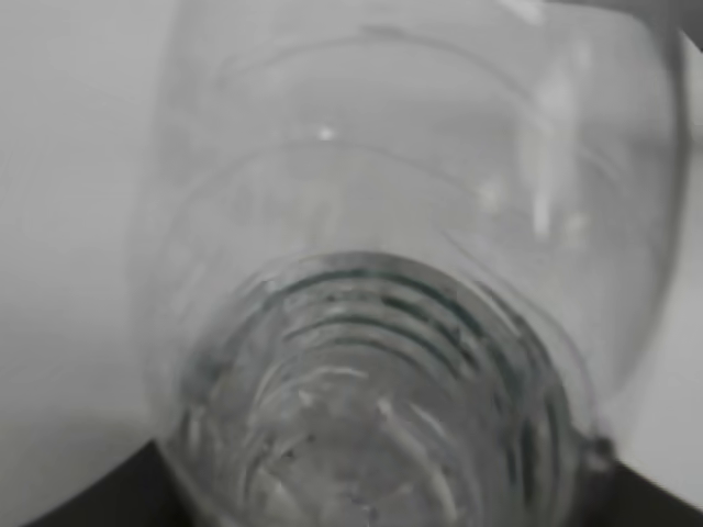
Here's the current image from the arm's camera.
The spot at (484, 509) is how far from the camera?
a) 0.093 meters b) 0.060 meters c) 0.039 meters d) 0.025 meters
a) 0.093 meters
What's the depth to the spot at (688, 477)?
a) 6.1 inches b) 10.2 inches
a) 6.1 inches
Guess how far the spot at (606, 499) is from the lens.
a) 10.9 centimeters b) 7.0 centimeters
b) 7.0 centimeters
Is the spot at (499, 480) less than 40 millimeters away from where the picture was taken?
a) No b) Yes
a) No
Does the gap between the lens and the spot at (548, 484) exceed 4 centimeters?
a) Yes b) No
a) Yes
